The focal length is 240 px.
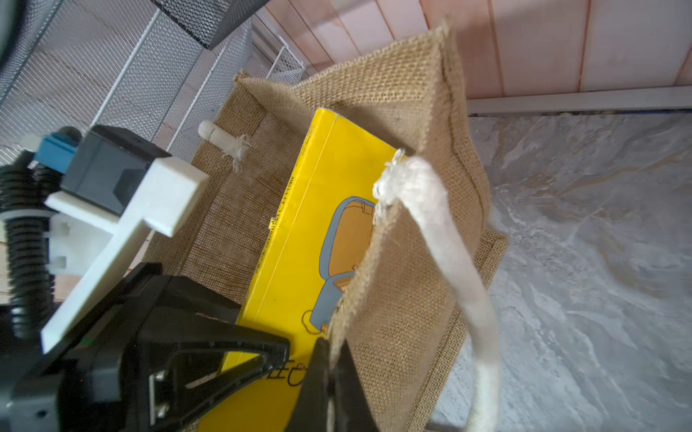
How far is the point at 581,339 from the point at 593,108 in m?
0.202

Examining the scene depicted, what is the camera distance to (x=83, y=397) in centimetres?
9.3

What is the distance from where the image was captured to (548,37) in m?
0.241

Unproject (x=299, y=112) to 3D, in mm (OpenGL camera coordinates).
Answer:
(-24, 68, -176)

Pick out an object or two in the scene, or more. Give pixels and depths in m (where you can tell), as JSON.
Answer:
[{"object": "yellow book", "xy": [306, 243], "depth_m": 0.132}, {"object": "white rope handle", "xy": [449, 243]}]

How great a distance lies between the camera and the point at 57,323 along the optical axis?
99mm

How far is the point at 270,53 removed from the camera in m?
0.433

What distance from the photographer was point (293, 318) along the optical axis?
135 mm

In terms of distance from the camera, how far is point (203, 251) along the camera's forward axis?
21.6cm

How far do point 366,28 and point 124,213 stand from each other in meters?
0.371

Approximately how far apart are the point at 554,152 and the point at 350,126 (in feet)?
0.806

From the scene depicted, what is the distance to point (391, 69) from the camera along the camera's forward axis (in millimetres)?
103

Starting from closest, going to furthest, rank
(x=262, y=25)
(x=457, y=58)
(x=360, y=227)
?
(x=457, y=58) < (x=360, y=227) < (x=262, y=25)

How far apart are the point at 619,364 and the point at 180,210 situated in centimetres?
29.8

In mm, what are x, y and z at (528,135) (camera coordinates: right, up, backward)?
(214, 79, -264)

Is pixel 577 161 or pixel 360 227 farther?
pixel 577 161

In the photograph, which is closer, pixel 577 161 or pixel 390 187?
pixel 390 187

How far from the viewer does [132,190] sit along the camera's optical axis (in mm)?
103
